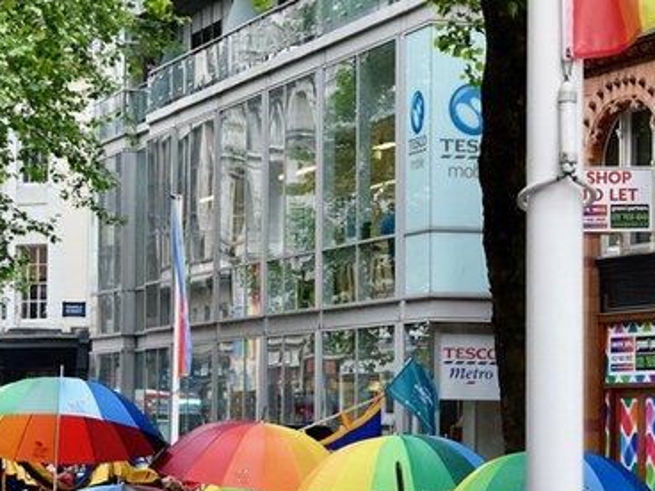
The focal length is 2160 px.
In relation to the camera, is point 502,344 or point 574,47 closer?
point 574,47

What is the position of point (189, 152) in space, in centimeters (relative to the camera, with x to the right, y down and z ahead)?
(-297, -201, 4666)

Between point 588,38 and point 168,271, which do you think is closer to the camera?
point 588,38

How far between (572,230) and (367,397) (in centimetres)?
3030

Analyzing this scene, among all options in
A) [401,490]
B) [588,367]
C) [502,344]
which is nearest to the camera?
[401,490]

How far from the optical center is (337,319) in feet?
121

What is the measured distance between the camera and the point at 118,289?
5408cm

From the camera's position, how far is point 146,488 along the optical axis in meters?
16.1

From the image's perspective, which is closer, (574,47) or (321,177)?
(574,47)

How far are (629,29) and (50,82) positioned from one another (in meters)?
31.9

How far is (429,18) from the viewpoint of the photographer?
3375 cm

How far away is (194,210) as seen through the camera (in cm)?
4604

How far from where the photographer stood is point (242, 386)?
4179cm

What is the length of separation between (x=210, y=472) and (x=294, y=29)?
80.5 ft

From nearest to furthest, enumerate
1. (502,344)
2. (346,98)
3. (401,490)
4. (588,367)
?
1. (401,490)
2. (502,344)
3. (588,367)
4. (346,98)

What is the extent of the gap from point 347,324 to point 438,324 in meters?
3.16

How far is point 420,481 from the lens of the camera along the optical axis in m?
14.1

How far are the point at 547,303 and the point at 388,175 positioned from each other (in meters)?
29.5

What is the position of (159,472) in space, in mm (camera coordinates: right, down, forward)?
(-1390, 1878, 17951)

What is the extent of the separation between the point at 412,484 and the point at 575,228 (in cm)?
833

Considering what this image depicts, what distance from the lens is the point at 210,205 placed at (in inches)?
1757

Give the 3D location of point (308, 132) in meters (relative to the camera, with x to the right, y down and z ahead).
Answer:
(-0.34, -2.04, 39.06)

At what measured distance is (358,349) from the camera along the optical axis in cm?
3608
